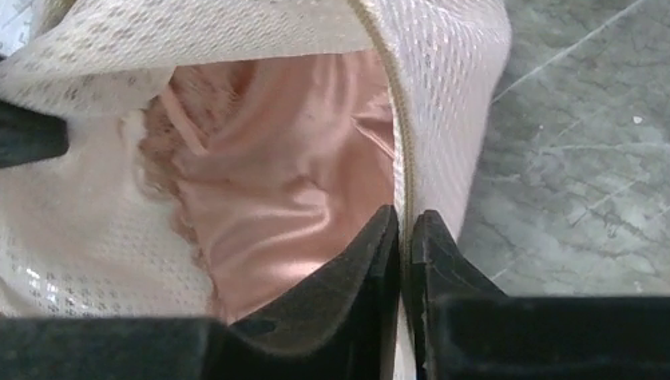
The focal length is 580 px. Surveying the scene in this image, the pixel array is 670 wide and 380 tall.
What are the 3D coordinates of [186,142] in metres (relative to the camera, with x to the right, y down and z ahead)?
(-0.056, -0.019, 0.237)

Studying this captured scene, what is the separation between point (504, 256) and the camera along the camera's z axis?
300mm

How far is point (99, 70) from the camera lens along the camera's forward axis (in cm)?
13.9

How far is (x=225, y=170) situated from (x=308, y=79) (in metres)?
0.049

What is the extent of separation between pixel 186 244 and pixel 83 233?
1.88 inches

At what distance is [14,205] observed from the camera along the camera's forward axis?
169mm

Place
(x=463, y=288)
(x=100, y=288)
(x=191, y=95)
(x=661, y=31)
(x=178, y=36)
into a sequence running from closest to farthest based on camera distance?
(x=463, y=288)
(x=178, y=36)
(x=100, y=288)
(x=191, y=95)
(x=661, y=31)

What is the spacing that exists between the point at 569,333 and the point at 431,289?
58mm

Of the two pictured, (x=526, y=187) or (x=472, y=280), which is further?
(x=526, y=187)

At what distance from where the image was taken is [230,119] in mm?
240

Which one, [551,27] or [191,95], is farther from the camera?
[551,27]

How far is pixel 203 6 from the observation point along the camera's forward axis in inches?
5.07

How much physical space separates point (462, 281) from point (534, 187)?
0.703 ft

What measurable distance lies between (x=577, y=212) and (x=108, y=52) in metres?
0.235

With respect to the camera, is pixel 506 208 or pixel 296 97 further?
pixel 506 208

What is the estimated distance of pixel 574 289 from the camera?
29.5cm

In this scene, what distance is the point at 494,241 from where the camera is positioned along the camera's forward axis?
0.983 ft

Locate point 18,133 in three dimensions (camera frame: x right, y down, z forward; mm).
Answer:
(-72, -14, 146)

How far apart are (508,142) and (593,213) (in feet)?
0.188

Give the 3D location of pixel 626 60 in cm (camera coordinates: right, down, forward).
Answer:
(14.4, -6.4, 26.6)

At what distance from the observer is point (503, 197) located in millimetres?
294

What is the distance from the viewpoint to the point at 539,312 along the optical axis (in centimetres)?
3.3

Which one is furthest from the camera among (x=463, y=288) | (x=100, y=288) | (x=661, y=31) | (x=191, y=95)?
(x=661, y=31)
